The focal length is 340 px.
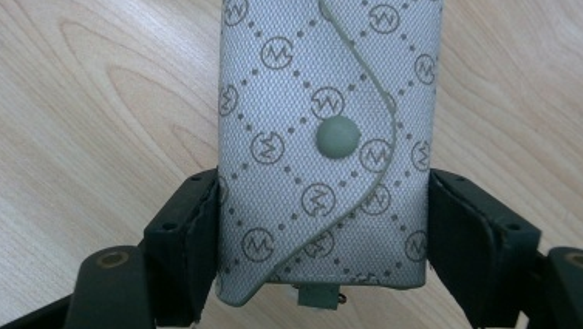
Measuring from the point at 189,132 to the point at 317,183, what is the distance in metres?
0.091

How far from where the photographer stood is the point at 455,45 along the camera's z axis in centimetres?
17.6

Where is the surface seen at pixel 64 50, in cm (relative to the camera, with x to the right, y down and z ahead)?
(-10.2, -5.1, 15.0)

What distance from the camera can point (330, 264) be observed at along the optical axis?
8.7 cm

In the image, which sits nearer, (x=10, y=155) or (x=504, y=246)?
(x=504, y=246)

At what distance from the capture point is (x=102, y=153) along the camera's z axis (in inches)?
5.90

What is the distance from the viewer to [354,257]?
0.087 meters

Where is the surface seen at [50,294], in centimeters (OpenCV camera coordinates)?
(-10.4, 5.6, 14.3)

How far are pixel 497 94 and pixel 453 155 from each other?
0.042 meters

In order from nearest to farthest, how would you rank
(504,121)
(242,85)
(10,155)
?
(242,85)
(10,155)
(504,121)

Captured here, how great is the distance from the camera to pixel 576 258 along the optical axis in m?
0.063

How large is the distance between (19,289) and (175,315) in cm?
11.8

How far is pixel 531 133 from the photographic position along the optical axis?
7.04 inches

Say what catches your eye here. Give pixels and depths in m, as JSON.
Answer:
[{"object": "grey fabric pouch", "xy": [325, 138], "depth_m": 0.083}]

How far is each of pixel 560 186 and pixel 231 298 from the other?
7.34 inches

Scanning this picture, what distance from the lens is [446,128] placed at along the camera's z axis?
0.567 ft

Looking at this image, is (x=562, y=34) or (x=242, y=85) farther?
(x=562, y=34)

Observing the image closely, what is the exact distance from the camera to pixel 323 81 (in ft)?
0.275
